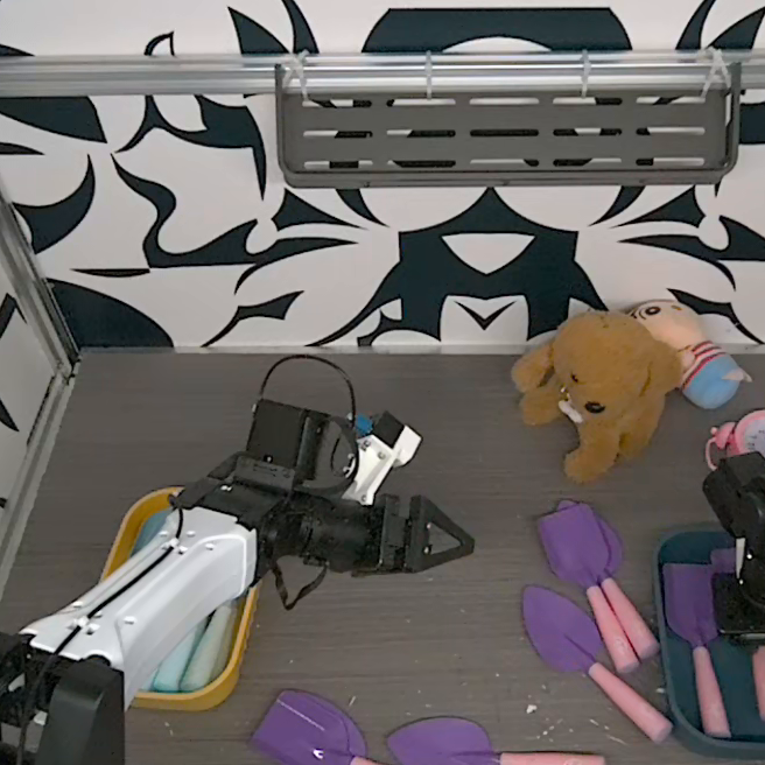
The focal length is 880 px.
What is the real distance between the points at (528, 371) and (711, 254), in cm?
33.2
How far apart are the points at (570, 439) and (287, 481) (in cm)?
47.5
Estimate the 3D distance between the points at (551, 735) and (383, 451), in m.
0.342
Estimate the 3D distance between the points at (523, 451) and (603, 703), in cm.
34.5
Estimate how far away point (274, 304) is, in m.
1.206
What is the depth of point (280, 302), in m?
1.206
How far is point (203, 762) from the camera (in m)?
0.870
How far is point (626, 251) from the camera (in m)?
1.150
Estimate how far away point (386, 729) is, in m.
0.883
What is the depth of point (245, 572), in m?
0.629
